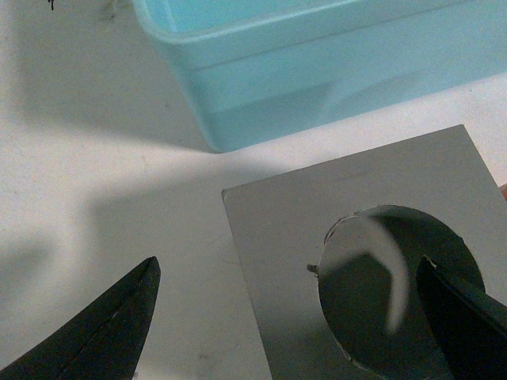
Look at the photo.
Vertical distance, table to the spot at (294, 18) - 10 centimetres
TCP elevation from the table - 7 centimetres
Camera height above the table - 18 centimetres
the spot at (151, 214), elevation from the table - 0 centimetres
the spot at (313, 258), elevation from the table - 8 centimetres
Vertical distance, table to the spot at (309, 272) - 8 centimetres
